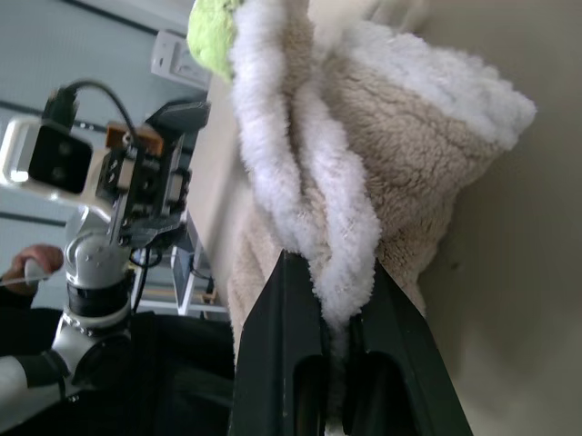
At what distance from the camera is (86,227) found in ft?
1.016

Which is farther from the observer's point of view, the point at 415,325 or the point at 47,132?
the point at 47,132

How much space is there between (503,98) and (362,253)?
0.048m

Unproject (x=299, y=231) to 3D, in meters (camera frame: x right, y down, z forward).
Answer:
(0.002, 0.003, 0.066)

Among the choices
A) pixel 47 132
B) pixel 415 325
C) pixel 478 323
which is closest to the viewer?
pixel 415 325

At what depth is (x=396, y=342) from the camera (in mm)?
59

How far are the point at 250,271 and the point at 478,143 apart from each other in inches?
3.80

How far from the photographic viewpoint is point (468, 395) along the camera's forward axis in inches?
3.88

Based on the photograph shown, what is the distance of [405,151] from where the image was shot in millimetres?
75

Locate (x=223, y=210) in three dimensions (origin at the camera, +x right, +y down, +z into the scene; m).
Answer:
(-0.066, -0.007, 0.370)

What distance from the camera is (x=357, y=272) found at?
0.062 m

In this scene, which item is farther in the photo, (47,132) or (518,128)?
(47,132)

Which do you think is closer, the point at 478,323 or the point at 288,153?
the point at 288,153

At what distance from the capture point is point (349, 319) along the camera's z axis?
0.063 meters

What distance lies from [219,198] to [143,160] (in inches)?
5.65

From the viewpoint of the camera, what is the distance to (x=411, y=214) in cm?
8.8

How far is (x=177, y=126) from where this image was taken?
250 mm

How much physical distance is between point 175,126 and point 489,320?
22.5 centimetres

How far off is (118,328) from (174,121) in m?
0.245

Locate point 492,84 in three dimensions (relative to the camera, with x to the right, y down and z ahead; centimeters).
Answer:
(4.5, -2.9, 7.7)

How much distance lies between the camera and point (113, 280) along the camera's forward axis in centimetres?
34.1

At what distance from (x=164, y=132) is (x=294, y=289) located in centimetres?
22.9

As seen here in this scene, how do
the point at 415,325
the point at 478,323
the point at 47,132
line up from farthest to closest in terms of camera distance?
the point at 47,132 > the point at 478,323 > the point at 415,325
